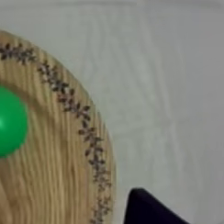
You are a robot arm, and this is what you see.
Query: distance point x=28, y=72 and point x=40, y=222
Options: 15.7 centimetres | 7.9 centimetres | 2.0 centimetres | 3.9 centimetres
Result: 15.7 centimetres
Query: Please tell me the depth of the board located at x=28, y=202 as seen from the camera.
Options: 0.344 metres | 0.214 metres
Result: 0.344 metres
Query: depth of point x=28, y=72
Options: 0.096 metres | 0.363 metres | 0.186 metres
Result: 0.363 metres
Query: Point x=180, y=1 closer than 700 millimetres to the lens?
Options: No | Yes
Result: Yes
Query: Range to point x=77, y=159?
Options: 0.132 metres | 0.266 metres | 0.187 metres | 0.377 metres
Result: 0.377 metres
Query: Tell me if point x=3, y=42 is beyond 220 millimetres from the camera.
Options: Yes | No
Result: Yes
